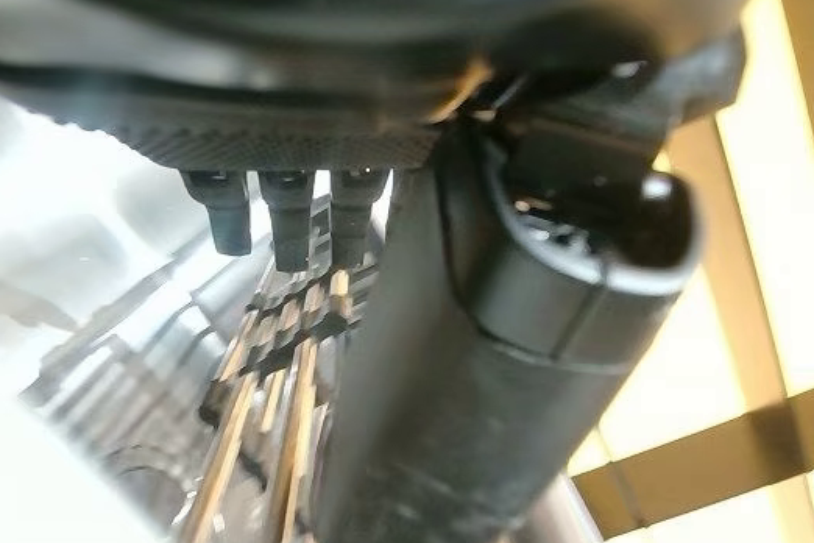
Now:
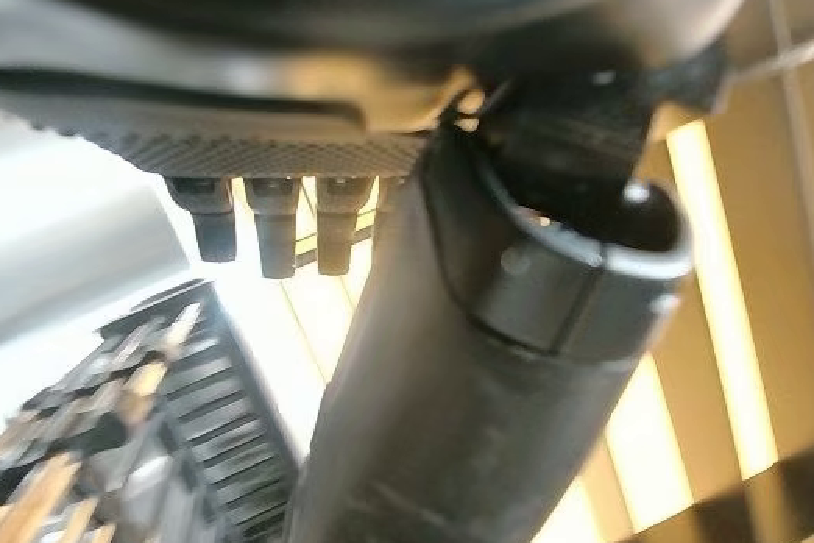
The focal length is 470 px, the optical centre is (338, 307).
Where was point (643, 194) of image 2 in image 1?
on the gripper
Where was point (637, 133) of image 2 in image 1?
on the gripper
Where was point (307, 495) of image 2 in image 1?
on the gripper
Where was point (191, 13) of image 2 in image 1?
on the gripper
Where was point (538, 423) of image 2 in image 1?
on the gripper
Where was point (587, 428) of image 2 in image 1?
on the gripper
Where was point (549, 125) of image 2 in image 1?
on the gripper
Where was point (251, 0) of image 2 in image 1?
on the gripper
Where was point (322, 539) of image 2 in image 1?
on the gripper
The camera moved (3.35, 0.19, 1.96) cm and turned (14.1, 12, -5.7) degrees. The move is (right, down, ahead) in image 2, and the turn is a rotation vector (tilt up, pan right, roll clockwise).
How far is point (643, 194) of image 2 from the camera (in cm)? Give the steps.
Same point in image 1: it moves with the camera, so can't triangulate
Depth by eye ≈ 6.3 cm
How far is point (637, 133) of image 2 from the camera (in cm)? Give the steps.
Same point in image 1: it moves with the camera, so can't triangulate
Depth by eye ≈ 5.6 cm
